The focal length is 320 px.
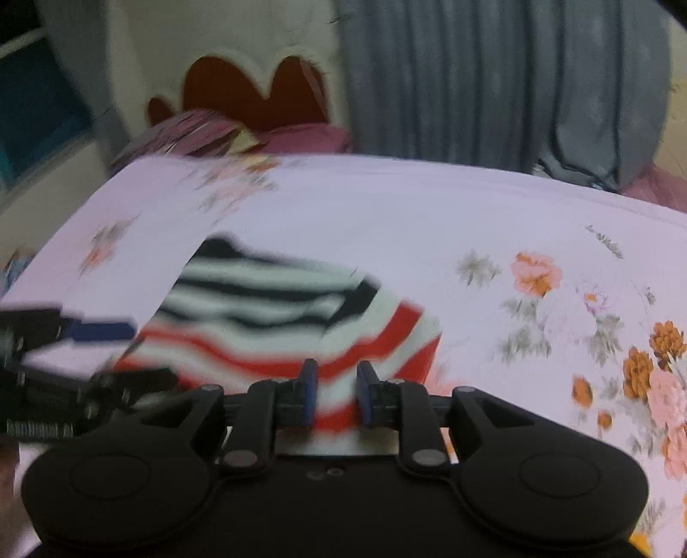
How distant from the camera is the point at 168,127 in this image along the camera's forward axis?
1324mm

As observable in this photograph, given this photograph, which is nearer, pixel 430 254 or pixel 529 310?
pixel 529 310

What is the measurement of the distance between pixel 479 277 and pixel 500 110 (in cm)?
122.6

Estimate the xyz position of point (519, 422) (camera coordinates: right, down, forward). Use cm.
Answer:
(4.8, 3.4, 7.0)

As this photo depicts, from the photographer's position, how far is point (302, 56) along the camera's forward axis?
1.262 m

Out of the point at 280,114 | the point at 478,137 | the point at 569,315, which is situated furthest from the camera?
the point at 280,114

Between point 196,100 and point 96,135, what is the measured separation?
818mm

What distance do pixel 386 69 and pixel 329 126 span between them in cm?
43.6

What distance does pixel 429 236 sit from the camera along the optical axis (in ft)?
1.029

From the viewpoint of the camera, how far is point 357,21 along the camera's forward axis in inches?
40.71

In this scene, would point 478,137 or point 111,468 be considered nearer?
point 111,468

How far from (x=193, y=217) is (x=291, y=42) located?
1391mm

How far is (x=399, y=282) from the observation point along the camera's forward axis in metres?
0.271

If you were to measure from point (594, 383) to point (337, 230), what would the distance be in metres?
0.287

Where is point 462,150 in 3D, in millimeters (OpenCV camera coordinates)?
(557, -635, 1251)

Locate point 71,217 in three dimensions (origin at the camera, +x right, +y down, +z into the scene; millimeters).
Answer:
(-645, -185, 563)

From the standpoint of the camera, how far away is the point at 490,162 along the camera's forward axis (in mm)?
1223

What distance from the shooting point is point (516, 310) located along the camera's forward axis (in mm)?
228

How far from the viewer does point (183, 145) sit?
1240mm

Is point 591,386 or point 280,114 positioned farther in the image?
point 280,114

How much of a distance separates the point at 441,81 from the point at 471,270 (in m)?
1.240

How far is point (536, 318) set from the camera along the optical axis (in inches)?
8.67

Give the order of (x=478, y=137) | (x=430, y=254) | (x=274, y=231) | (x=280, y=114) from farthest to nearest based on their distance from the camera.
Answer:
1. (x=280, y=114)
2. (x=478, y=137)
3. (x=274, y=231)
4. (x=430, y=254)
